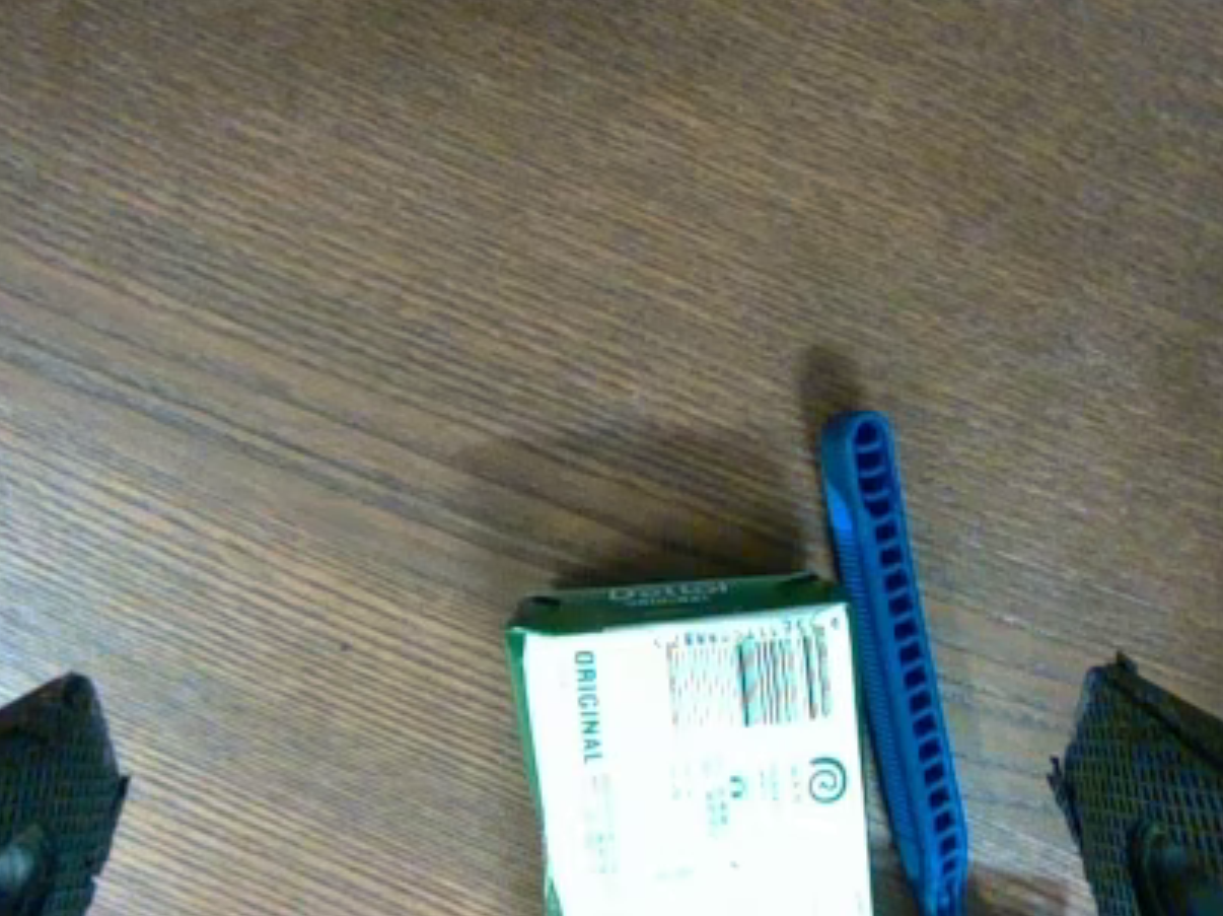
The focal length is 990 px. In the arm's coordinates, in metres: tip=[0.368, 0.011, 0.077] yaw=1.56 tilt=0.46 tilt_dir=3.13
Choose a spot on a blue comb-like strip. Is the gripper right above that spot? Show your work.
Blue comb-like strip: at (856, 439)
Spot straight below the gripper: (594, 560)
Offset right in the picture ~ 0.047 m
Offset up in the picture ~ 0.023 m
Picture right, in the arm's axes = (cos(yaw), sin(yaw)) = (cos(1.56), sin(1.56)) = (0.011, 1.000)
Picture up, in the arm's axes = (-sin(yaw), cos(yaw)) = (-1.000, 0.011)
Move = offset right * picture right + offset up * picture up = 0.047 * (0.011, 1.000) + 0.023 * (-1.000, 0.011) = (-0.022, 0.047) m
New position = tip + move = (0.368, 0.011) + (-0.022, 0.047) = (0.346, 0.058) m
Length of the move = sqrt((-0.022)**2 + 0.047**2) = 0.052 m
Lined up (within 0.02 m)? 0.052 >= 0.02, so no
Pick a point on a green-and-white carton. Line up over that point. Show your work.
Green-and-white carton: at (689, 707)
Spot straight below the gripper: (594, 560)
Offset right in the picture ~ 0.015 m
Offset up in the picture ~ -0.018 m
Picture right, in the arm's axes = (cos(yaw), sin(yaw)) = (cos(1.56), sin(1.56)) = (0.011, 1.000)
Picture up, in the arm's axes = (-sin(yaw), cos(yaw)) = (-1.000, 0.011)
Move = offset right * picture right + offset up * picture up = 0.015 * (0.011, 1.000) + (-0.018) * (-1.000, 0.011) = (0.018, 0.015) m
New position = tip + move = (0.368, 0.011) + (0.018, 0.015) = (0.386, 0.026) m
Length of the move = sqrt(0.018**2 + 0.015**2) = 0.023 m
Lined up already (within 0.02 m)? 0.023 >= 0.02, so no
